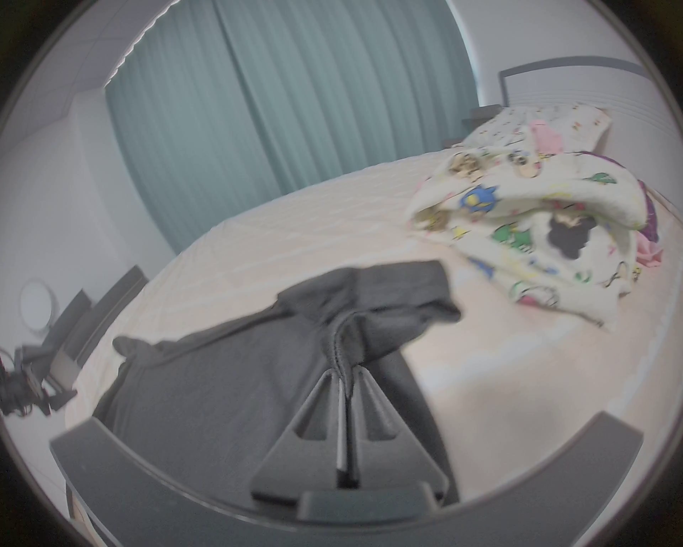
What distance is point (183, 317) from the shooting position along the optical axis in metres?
0.266

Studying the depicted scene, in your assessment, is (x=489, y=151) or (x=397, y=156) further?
(x=397, y=156)

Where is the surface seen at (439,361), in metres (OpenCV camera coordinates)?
(0.065, 0.057, 0.106)

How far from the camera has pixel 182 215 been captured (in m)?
1.527

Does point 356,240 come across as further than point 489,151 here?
Yes

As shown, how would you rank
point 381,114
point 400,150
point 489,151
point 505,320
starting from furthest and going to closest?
1. point 400,150
2. point 381,114
3. point 489,151
4. point 505,320

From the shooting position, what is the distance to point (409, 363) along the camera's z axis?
0.109m

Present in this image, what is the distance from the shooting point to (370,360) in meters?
0.110

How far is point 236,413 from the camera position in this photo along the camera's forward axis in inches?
4.08

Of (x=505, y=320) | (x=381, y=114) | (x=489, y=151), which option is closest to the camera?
(x=505, y=320)

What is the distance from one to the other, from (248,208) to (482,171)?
1.710 meters

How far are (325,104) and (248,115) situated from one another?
58.2cm

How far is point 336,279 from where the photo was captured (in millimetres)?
137

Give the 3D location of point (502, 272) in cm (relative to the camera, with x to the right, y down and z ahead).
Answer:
(13.3, -0.2, 12.2)

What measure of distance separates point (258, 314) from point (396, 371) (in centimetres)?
14.1

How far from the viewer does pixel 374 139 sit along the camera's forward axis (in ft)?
3.633

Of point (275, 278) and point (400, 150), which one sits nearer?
point (275, 278)

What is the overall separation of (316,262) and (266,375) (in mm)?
163

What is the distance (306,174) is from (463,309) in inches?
57.02

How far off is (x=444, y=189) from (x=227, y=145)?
1.678 meters

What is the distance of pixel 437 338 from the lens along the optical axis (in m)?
0.118

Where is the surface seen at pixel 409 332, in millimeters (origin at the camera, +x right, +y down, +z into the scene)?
(45, 38, 114)

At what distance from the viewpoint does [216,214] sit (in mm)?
1522
